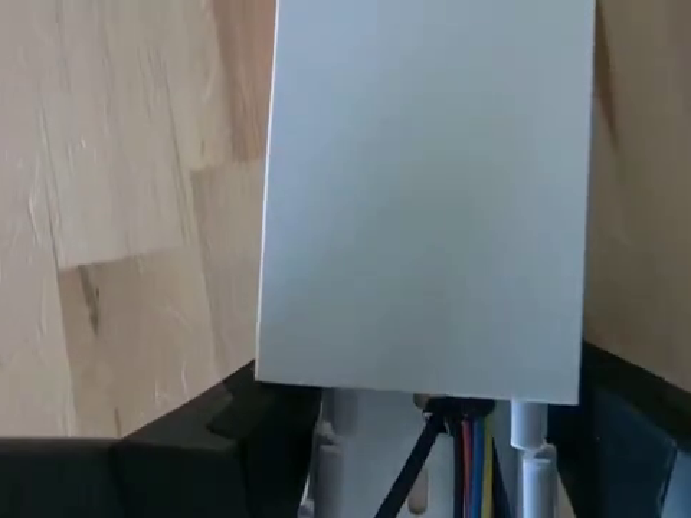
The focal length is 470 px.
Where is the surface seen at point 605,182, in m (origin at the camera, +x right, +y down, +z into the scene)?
(0.068, -0.020, 0.116)

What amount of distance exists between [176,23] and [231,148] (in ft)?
0.131

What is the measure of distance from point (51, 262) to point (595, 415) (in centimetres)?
14.3

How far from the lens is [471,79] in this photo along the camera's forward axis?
0.074 m

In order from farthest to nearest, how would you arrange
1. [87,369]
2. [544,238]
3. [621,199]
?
[87,369]
[621,199]
[544,238]

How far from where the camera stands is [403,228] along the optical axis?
0.248 ft

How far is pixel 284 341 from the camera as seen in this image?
76mm

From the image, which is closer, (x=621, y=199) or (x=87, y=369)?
(x=621, y=199)

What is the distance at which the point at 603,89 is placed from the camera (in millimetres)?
117

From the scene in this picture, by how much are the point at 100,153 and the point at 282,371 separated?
0.323ft

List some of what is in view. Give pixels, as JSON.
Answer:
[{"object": "cables", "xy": [459, 430]}]

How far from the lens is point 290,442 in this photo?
7.8cm

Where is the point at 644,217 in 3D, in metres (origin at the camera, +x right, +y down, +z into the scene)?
(0.077, -0.011, 0.114)

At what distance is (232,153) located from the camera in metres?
0.131

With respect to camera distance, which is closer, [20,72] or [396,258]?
[396,258]

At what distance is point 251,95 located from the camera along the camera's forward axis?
131mm

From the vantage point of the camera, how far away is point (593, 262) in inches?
4.55

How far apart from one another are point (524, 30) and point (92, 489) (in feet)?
0.268
